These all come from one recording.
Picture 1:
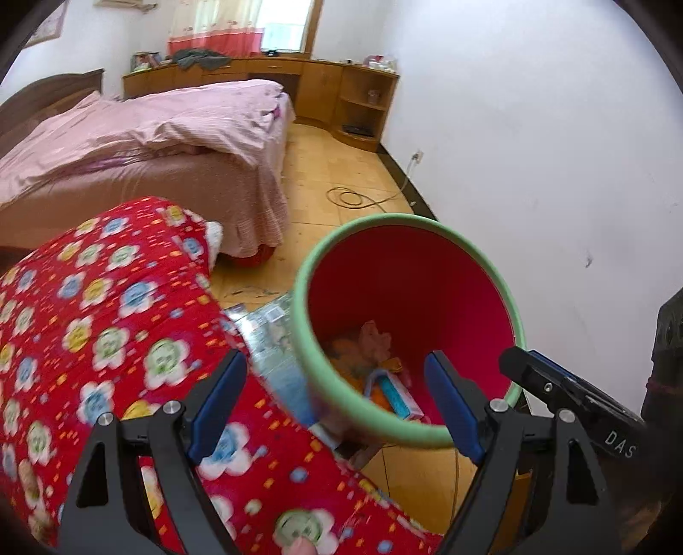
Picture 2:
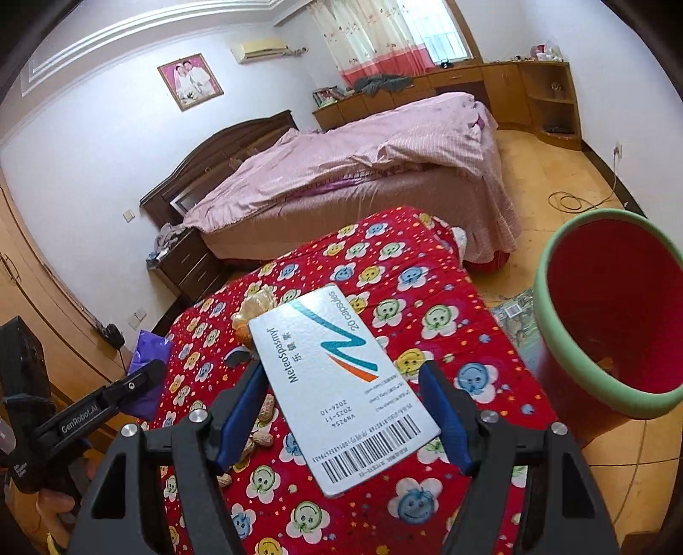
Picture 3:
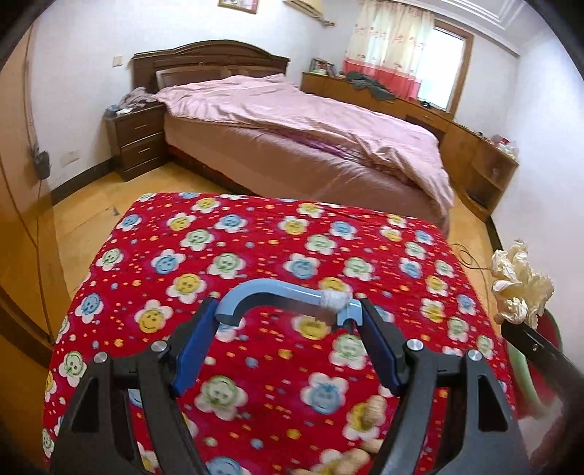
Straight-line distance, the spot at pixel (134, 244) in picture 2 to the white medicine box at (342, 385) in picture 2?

approx. 225.0 cm

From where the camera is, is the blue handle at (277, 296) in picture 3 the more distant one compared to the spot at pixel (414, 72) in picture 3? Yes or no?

no

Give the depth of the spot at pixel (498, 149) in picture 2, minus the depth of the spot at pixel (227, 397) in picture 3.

157.1 cm

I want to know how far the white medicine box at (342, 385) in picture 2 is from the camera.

approx. 9.7 cm

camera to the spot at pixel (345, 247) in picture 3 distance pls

approx. 29.7 cm

